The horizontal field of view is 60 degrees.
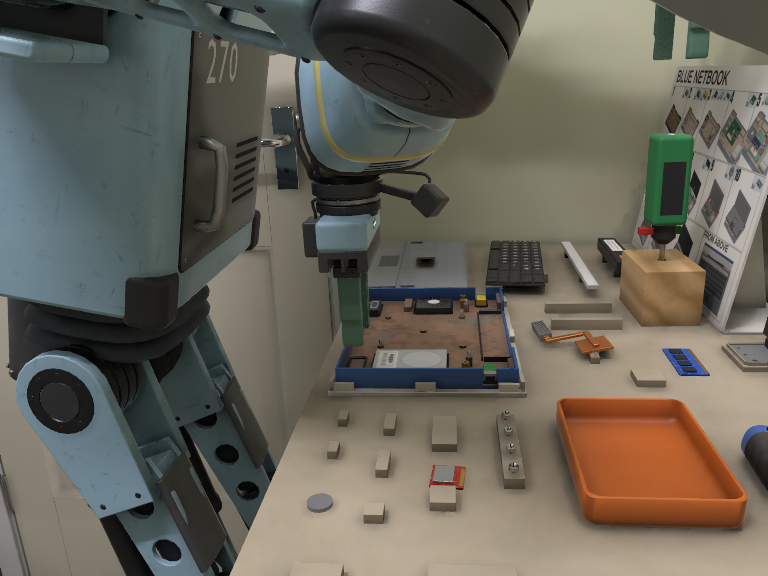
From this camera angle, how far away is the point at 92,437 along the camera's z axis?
71.6 centimetres

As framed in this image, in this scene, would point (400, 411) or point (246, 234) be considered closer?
point (400, 411)

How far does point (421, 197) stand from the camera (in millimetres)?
619

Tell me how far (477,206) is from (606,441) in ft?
2.340

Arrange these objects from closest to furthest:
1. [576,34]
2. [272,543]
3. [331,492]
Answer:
[272,543]
[331,492]
[576,34]

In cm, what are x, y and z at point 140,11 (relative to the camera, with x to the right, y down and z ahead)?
(-15.0, -17.1, 41.4)

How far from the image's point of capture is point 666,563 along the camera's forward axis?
0.437m

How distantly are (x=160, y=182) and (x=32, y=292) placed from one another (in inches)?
6.78

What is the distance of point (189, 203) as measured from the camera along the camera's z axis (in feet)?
2.140

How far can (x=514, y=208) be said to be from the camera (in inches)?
48.12

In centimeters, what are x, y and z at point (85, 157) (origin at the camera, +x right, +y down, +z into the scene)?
(-26.6, -11.6, 59.6)

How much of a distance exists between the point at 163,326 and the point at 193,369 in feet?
0.896

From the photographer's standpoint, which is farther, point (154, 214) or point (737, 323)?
point (737, 323)

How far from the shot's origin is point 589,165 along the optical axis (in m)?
1.186

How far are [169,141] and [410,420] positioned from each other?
336mm

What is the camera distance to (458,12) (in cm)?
28.4

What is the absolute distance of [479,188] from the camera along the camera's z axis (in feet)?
3.994

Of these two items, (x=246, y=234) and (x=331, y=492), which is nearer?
(x=331, y=492)

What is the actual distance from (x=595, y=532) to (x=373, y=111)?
0.327m

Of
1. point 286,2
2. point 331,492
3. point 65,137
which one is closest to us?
point 286,2

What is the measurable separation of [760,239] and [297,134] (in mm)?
593

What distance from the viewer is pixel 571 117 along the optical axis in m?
1.163

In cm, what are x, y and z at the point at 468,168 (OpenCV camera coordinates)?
(15.2, -21.5, 120.8)
